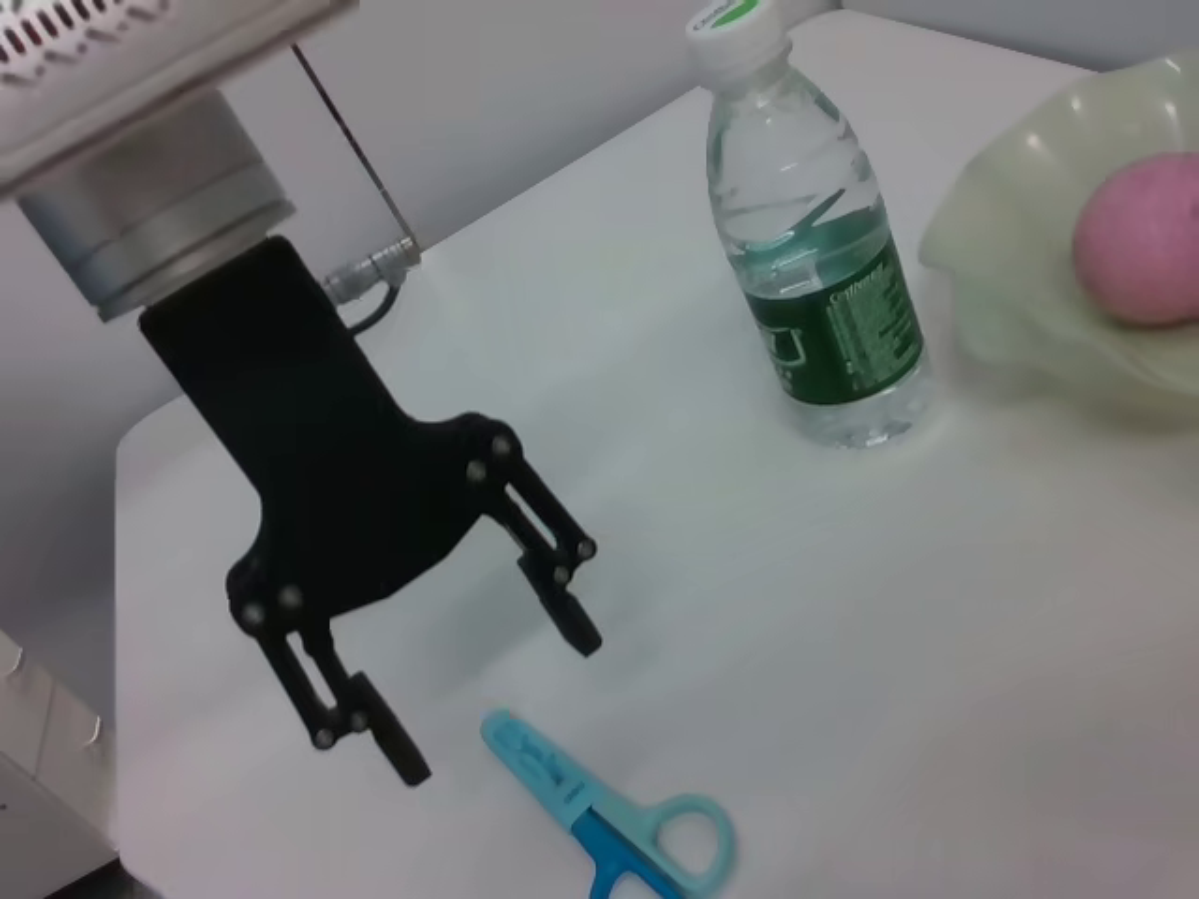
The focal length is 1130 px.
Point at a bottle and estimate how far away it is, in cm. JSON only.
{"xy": [793, 188], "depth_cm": 39.8}
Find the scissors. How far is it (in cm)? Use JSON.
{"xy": [619, 832], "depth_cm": 36.6}
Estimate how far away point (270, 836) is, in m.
0.437
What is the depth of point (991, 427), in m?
0.443
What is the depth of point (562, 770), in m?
0.393
